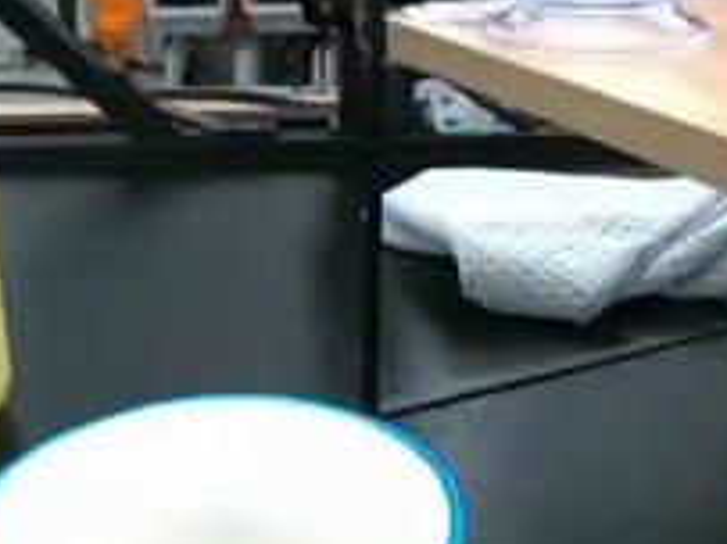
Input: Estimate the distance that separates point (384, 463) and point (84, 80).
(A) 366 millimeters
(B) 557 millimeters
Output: B
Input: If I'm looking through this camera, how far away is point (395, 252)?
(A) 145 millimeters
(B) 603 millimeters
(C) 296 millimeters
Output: B
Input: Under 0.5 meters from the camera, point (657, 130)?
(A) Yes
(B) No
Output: A
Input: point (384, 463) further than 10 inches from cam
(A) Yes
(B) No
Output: B
